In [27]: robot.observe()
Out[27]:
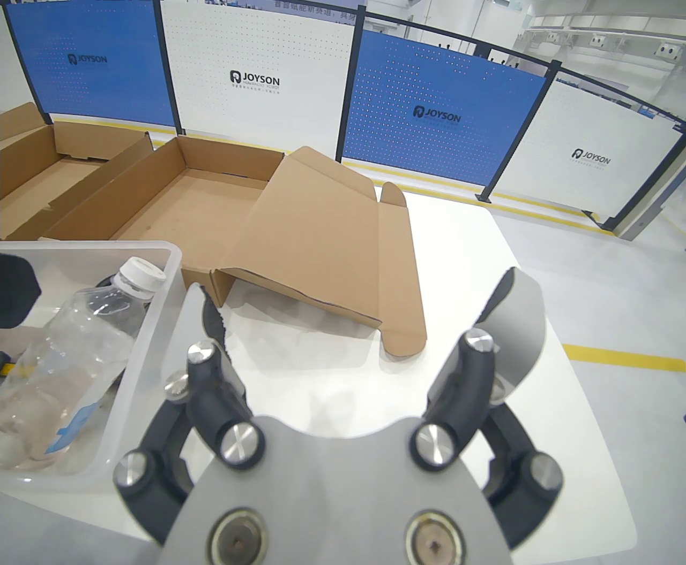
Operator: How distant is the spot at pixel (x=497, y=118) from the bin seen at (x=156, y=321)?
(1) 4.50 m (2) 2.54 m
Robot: 2
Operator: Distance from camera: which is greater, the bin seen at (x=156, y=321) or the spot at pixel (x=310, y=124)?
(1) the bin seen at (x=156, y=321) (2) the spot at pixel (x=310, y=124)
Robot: 2
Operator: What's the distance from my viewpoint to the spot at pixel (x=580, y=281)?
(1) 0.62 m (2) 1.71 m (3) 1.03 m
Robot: 2
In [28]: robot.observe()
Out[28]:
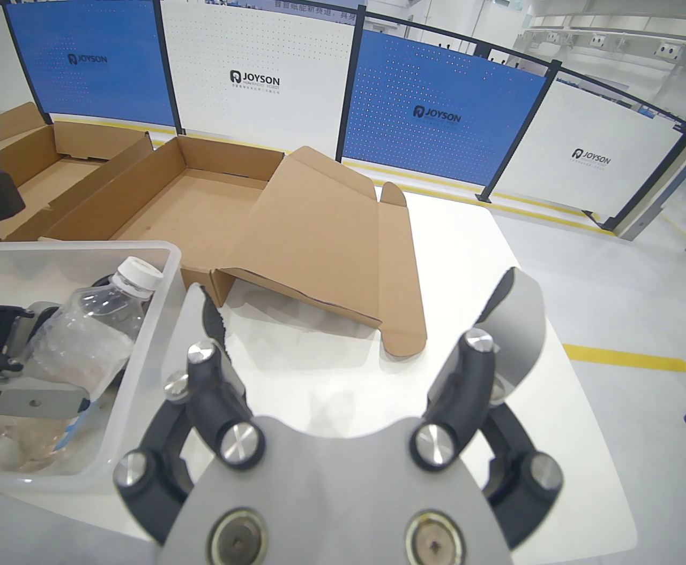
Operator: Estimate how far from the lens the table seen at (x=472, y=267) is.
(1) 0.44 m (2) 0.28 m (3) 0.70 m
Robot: 1
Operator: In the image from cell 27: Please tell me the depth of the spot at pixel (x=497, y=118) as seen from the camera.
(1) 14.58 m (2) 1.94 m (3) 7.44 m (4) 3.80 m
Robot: 2
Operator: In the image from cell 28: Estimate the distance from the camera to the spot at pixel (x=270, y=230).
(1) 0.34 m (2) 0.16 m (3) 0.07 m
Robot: 1
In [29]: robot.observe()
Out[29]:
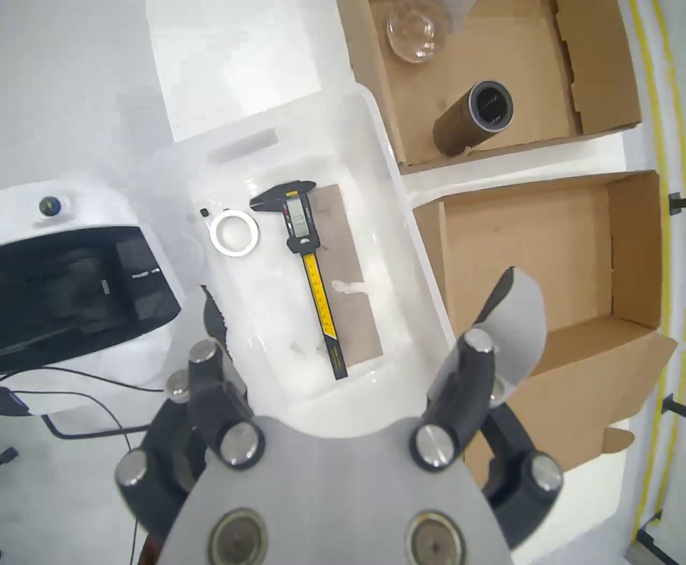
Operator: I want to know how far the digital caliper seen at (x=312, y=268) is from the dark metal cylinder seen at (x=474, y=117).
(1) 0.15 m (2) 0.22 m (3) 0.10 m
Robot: 2
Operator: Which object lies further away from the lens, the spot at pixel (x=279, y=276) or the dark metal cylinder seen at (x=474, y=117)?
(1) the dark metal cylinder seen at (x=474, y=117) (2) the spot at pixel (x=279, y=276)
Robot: 2
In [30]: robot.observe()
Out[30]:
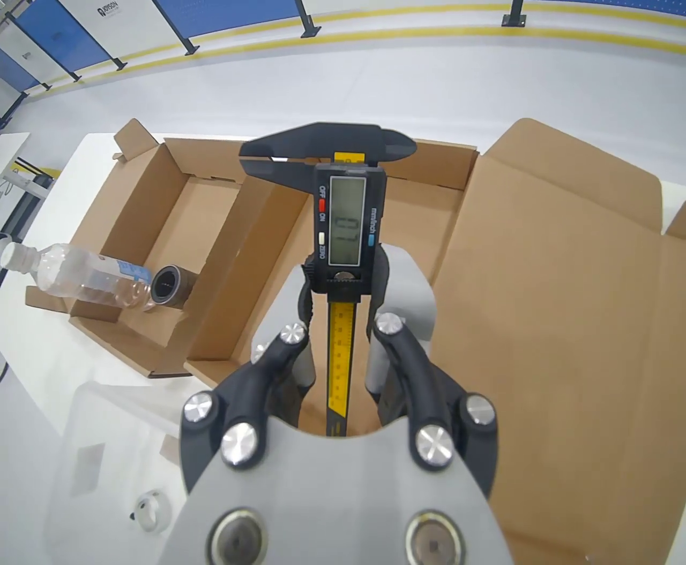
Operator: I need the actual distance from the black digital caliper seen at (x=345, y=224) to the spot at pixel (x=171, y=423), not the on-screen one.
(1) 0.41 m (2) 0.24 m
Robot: 2
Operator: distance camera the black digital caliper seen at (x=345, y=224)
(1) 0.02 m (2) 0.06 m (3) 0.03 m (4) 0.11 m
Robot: 4
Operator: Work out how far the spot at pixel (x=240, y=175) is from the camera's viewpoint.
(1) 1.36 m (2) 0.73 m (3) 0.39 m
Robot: 3
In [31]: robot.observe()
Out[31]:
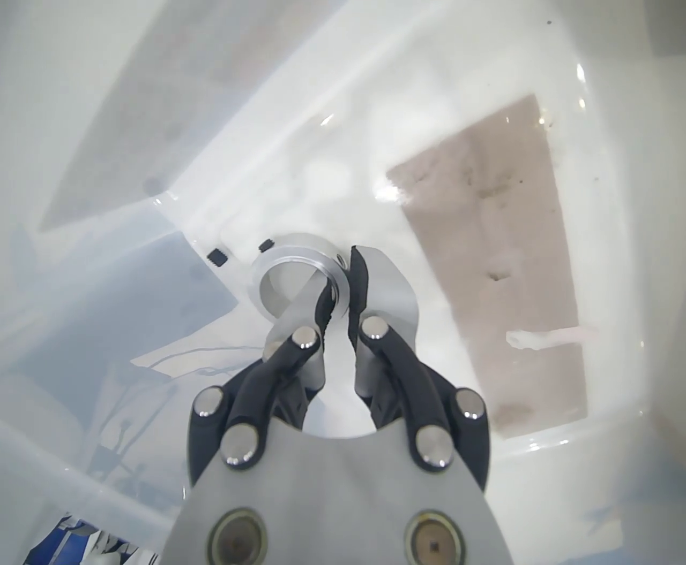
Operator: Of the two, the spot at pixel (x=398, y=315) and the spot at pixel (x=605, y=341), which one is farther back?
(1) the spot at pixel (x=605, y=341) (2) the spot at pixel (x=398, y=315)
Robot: 1
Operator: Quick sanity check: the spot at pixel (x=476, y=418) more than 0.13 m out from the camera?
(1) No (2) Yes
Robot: 1
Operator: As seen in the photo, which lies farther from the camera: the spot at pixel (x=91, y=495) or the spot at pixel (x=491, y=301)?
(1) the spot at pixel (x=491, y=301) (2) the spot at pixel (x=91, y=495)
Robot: 1
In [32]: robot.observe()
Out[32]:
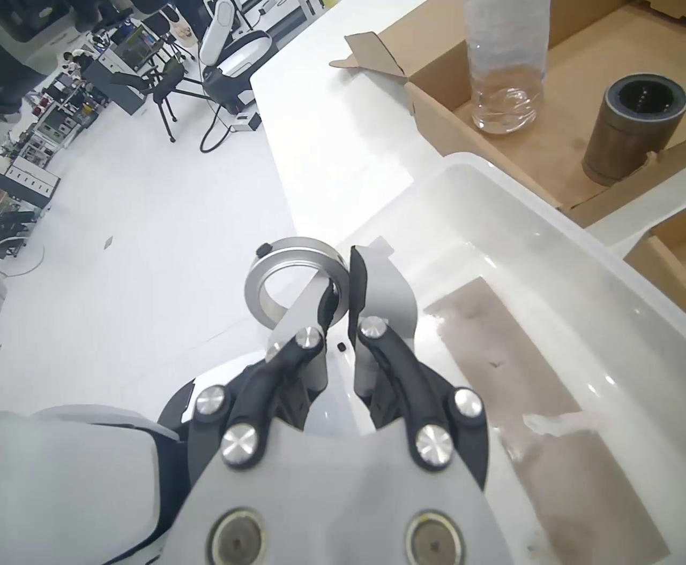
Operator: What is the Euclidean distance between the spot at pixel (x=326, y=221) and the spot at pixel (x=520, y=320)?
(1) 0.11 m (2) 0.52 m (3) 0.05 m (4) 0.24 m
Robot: 4
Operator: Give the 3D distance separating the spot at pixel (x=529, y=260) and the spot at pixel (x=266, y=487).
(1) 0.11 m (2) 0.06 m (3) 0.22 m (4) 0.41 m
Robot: 3
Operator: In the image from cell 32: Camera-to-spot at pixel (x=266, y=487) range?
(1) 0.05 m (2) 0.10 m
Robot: 1
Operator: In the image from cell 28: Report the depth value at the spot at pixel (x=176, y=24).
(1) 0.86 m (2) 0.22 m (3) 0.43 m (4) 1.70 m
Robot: 4
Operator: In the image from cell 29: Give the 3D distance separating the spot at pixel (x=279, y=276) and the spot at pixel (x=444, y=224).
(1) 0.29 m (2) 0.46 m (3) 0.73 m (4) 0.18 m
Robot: 4
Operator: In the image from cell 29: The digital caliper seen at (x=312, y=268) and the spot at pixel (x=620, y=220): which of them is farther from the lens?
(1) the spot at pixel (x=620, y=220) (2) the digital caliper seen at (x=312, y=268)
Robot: 1
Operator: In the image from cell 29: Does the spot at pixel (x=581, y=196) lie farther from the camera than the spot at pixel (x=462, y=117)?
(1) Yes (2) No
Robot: 1
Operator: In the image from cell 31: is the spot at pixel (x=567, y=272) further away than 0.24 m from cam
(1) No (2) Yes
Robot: 1
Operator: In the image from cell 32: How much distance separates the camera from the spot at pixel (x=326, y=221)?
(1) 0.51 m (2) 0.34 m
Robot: 2
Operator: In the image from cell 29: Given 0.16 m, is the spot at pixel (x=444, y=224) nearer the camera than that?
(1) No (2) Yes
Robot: 1
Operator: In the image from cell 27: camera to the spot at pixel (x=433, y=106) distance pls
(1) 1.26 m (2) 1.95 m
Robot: 2
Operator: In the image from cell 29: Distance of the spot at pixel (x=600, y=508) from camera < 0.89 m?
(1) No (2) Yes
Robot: 2
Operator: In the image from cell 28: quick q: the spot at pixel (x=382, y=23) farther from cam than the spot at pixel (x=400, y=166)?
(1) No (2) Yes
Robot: 1
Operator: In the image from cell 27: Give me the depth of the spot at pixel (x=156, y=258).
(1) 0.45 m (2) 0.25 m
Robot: 2
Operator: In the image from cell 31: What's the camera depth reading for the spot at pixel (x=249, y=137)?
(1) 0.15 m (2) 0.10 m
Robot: 2
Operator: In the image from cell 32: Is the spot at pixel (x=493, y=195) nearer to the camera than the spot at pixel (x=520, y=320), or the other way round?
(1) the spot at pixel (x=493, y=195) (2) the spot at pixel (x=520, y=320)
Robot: 1
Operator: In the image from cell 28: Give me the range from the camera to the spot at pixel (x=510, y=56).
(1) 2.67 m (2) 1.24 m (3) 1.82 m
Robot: 3
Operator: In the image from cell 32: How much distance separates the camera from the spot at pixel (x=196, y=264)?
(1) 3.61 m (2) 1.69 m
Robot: 2
